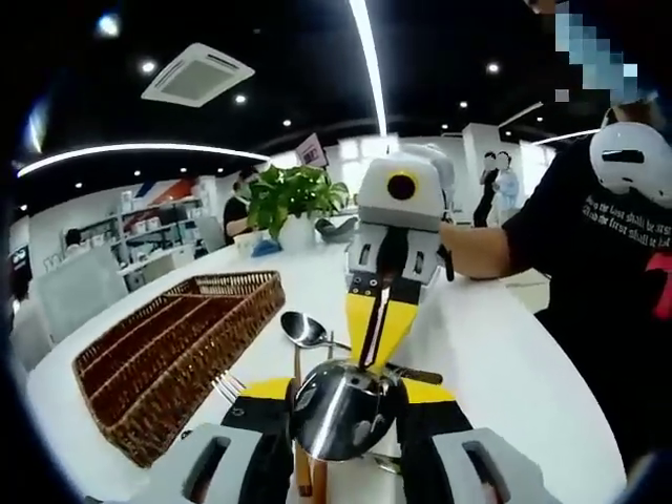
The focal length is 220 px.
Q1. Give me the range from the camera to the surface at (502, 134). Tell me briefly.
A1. That's 310.3 centimetres.

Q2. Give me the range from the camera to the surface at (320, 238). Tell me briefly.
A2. That's 87.0 centimetres.

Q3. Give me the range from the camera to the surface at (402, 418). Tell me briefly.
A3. That's 7.1 centimetres.

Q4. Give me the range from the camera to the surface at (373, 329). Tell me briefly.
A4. That's 13.8 centimetres.

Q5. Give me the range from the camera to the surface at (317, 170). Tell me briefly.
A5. That's 64.7 centimetres.

